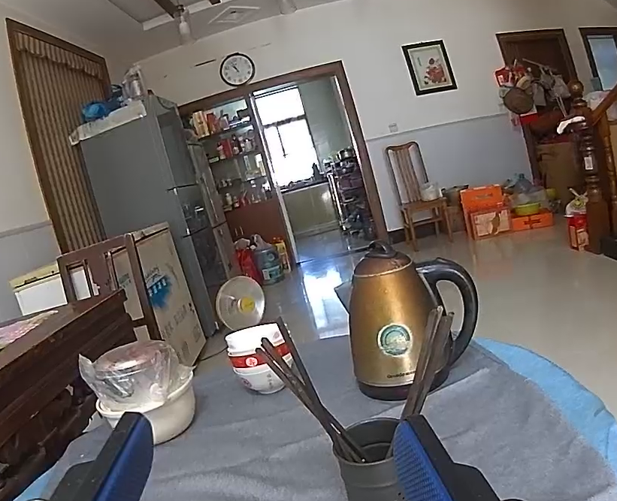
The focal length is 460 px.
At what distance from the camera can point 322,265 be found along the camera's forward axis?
4665 mm

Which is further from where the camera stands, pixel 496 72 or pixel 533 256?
pixel 496 72

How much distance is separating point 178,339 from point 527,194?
361.4cm

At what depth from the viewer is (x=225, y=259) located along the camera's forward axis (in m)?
3.997

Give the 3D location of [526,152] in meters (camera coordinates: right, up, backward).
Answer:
(2.476, 1.145, -4.766)

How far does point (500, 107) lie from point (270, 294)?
10.723 feet

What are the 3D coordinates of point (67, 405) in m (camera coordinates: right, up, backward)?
(-0.493, -0.311, -0.816)

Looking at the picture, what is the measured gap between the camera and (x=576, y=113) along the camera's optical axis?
2.717m

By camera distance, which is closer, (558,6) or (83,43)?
(83,43)

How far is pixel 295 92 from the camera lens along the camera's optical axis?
4.964 metres

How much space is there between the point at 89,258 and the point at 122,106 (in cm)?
165.0

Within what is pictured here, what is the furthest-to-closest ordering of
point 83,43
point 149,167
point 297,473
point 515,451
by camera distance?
point 83,43 > point 149,167 > point 297,473 > point 515,451

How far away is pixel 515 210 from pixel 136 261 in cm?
362.9

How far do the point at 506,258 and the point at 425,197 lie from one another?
1.469m

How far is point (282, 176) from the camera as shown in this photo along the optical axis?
5180 mm

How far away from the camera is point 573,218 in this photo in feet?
10.110

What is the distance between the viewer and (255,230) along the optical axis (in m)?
4.940

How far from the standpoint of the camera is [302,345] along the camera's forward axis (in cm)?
99.7

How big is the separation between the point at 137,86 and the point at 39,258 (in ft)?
4.784

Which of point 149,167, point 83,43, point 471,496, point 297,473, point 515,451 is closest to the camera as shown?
point 471,496

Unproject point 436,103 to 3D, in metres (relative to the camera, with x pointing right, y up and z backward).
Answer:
(1.395, 1.608, -4.718)

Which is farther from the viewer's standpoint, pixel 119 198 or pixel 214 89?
pixel 214 89

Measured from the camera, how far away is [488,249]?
12.272 feet
